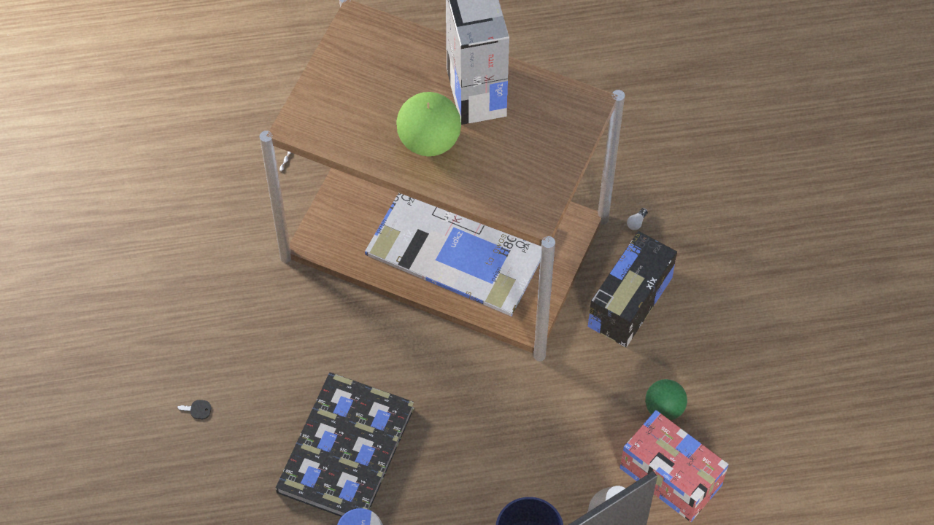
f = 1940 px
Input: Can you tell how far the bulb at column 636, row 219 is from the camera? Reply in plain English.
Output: I'd estimate 2.77 m.
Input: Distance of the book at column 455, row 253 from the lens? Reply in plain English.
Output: The book at column 455, row 253 sits about 2.73 m away.
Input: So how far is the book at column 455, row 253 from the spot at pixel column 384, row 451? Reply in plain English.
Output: They're about 0.32 m apart.
